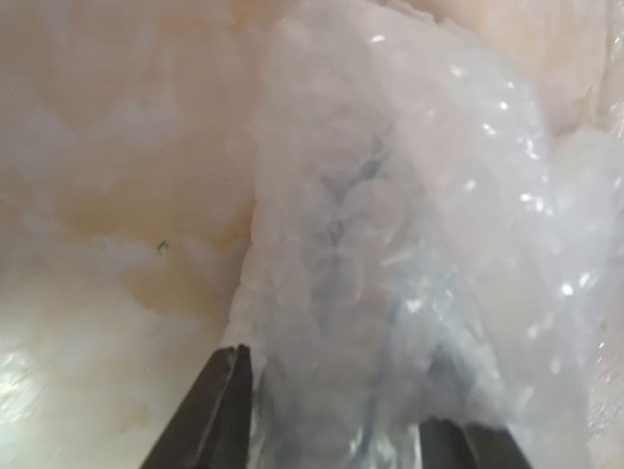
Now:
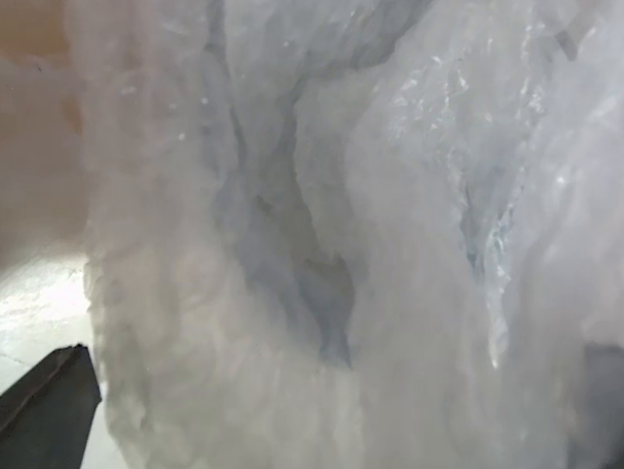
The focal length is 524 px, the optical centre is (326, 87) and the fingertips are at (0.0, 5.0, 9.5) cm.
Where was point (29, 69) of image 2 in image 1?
[96, 248]
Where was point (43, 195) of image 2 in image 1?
[102, 361]
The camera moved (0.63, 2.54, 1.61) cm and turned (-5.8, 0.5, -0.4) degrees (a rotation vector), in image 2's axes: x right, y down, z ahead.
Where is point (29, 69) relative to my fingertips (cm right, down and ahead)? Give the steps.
In image 1: (96, 248)
Lens distortion: small, but non-square pixels can throw off triangulation
Depth ≈ 10.7 cm
Right of the camera = (x - centre x) * depth / focal length = (29 - 326) * 10.7 / 524 = -6.1 cm
Down from the camera = (y - centre y) * depth / focal length = (69 - 87) * 10.7 / 524 = -0.4 cm
Offset = (right, down, depth) - fingertips = (-6.1, -0.4, 10.7) - (0.0, 5.0, 9.5) = (-6.1, -5.4, 1.2) cm
Between the fingers? no
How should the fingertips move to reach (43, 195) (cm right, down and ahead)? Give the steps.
In image 1: (102, 361)
Lens distortion: small, but non-square pixels can throw off triangulation
Depth ≈ 11.3 cm
Right of the camera = (x - centre x) * depth / focal length = (43 - 326) * 11.3 / 524 = -6.1 cm
Down from the camera = (y - centre y) * depth / focal length = (195 - 87) * 11.3 / 524 = 2.3 cm
Offset = (right, down, depth) - fingertips = (-6.1, 2.3, 11.3) - (0.0, 5.0, 9.5) = (-6.1, -2.7, 1.8) cm
Between the fingers? no
